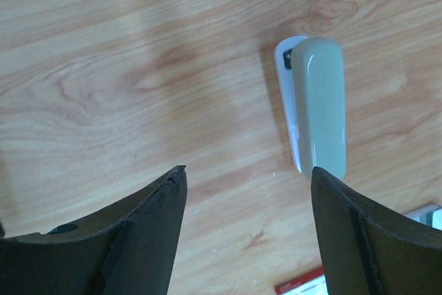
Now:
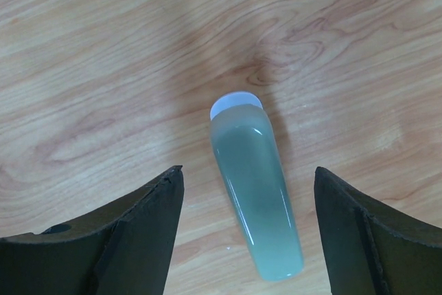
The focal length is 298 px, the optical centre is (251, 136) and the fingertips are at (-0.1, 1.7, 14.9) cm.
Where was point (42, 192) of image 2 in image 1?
[123, 118]
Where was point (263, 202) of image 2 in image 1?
[326, 117]
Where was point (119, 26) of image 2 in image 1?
out of view
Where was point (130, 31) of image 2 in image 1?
out of view
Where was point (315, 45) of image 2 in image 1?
[352, 5]
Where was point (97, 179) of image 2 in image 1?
[174, 108]
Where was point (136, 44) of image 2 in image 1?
out of view
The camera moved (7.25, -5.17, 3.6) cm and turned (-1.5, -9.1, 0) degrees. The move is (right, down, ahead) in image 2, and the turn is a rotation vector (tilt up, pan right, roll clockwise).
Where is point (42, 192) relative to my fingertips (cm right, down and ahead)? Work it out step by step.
Same point in image 1: (123, 118)
Lens distortion: small
With the camera's turn undone = (123, 118) rotated by (1.5, 9.1, 0) degrees = (176, 111)
Parallax in x = 176 − 42 = 134 px
Pixels from centre = 176 − 251 = -75 px
Depth = (focal length × move right − pixels from centre × move ahead) ÷ parallax = (298 × 7.25 − (-75) × 3.6) ÷ 134 = (2160.5 − (-270)) ÷ 134 = 2430.5 ÷ 134 = 18.1 cm
Right of the camera ≈ -12.9 cm
Down from the camera ≈ 3.4 cm
From the fingertips = (right, down, depth) − fingertips = (-12.9, 3.4, 18.1) − (-0.1, 1.7, 14.9) = (-12.8, 1.7, 3.2) cm
Between the fingers? no
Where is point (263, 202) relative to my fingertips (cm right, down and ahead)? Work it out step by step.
Same point in image 1: (326, 117)
Lens distortion: small
With the camera's turn undone = (326, 117) rotated by (1.5, 9.1, 0) degrees = (379, 108)
Parallax in x = 379 − 263 = 116 px
Pixels from centre = 379 − 251 = 128 px
Depth = (focal length × move right − pixels from centre × move ahead) ÷ parallax = (298 × 7.25 − 128 × 3.6) ÷ 116 = (2160.5 − 460.8) ÷ 116 = 1699.7 ÷ 116 = 14.7 cm
Right of the camera = (x − centre x) × depth ÷ focal length = (263 − 251) × 14.7 ÷ 298 = 0.6 cm
Down from the camera = (y − centre y) × depth ÷ focal length = (202 − 136) × 14.7 ÷ 298 = 3.3 cm
From the fingertips = (right, down, depth) − fingertips = (0.6, 3.3, 14.7) − (-0.1, 1.7, 14.9) = (0.7, 1.6, -0.2) cm
Between the fingers? yes
